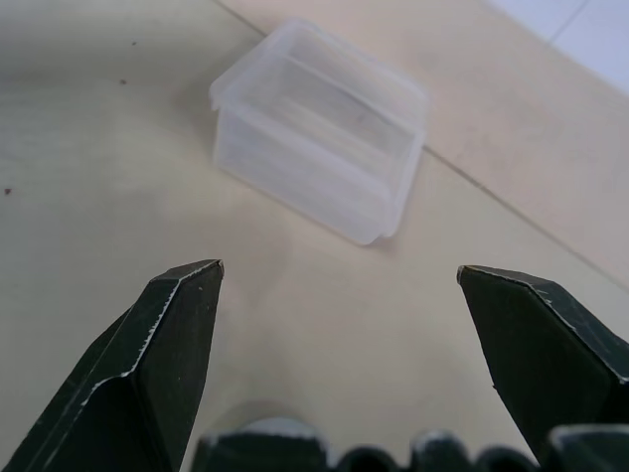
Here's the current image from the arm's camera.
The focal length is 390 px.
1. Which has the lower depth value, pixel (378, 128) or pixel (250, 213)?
Pixel (250, 213).
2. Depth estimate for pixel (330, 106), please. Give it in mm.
~275 mm.
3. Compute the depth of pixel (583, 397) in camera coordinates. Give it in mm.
~62 mm.
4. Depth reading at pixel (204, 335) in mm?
~87 mm.
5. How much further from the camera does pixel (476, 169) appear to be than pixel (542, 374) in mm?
~237 mm.
